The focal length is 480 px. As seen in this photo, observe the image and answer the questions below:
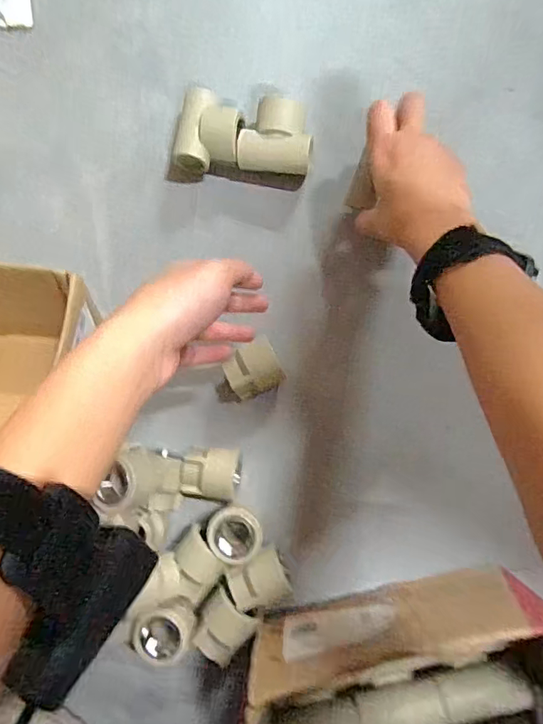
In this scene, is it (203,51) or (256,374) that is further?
(203,51)

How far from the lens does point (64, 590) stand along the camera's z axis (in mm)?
190

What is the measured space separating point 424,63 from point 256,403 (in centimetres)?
34.6

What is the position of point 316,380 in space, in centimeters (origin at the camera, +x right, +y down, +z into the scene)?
(4.2, 1.7, 44.3)

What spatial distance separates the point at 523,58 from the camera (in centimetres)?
42.9

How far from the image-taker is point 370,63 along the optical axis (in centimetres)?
43.9

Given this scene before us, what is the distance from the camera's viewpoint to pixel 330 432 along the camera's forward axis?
1.441ft

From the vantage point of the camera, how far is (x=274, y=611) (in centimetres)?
41.4

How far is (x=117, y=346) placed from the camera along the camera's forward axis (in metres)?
0.204

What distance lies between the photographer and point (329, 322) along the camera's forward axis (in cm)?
44.1

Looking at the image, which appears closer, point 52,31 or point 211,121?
point 211,121

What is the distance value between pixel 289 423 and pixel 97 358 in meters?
0.266

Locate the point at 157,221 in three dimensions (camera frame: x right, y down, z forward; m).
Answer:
(-0.108, -0.133, 0.449)

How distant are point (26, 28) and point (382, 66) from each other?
1.129 ft

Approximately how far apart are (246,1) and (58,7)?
182 mm

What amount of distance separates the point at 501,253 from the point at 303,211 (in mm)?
218

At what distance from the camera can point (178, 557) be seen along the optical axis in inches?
15.37

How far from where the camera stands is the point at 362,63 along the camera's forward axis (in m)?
0.440

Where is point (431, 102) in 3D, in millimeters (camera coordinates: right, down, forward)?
(145, -235, 433)

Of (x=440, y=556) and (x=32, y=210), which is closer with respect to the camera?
(x=440, y=556)

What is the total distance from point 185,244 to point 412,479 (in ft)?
0.976
